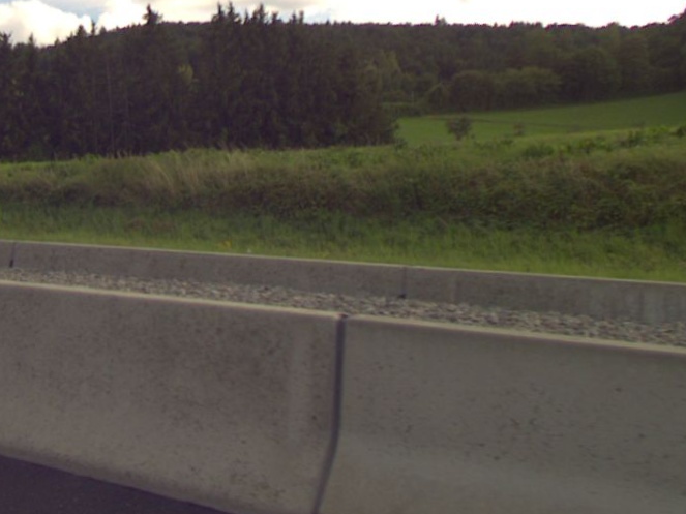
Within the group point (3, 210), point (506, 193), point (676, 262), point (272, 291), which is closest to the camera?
point (272, 291)

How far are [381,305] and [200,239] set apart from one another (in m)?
20.4

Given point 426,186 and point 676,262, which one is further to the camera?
point 426,186

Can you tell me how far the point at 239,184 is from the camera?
2815cm

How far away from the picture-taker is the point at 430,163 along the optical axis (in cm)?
2667

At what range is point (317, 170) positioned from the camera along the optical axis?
94.4 feet

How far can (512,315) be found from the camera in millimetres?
6107

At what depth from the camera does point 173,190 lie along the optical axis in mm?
28823

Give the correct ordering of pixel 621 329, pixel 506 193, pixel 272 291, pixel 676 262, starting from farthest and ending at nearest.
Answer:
1. pixel 506 193
2. pixel 676 262
3. pixel 272 291
4. pixel 621 329

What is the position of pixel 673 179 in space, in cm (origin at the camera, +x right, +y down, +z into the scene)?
(672, -169, 2412)

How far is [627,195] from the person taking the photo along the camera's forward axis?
2385 cm

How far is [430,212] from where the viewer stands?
25555mm

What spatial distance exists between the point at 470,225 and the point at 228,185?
7.05 metres

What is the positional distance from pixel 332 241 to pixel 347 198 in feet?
5.44

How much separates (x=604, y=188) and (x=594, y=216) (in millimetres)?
684

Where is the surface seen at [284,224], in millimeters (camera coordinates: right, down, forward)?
(-1525, -767, 26698)

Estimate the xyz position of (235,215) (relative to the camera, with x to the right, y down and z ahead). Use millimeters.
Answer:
(-2818, -1034, 27518)

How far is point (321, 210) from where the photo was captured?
26.6 metres

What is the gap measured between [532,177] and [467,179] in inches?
56.7

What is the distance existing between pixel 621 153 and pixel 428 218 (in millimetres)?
5138

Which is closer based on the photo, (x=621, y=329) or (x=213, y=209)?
(x=621, y=329)

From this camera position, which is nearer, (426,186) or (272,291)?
(272,291)

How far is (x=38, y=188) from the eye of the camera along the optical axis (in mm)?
31020
